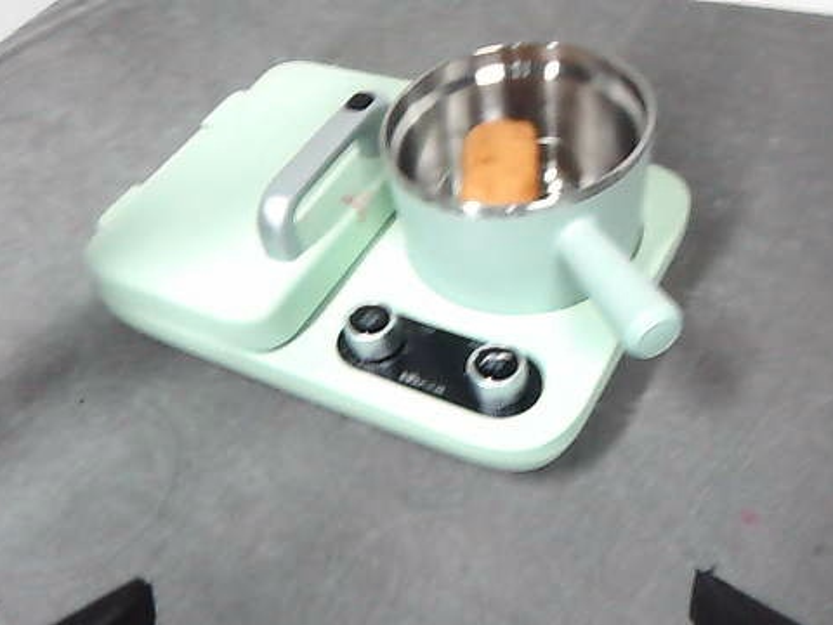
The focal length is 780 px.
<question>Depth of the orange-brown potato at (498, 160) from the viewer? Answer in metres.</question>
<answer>0.439m</answer>
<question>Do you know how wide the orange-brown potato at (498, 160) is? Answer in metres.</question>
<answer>0.044m</answer>
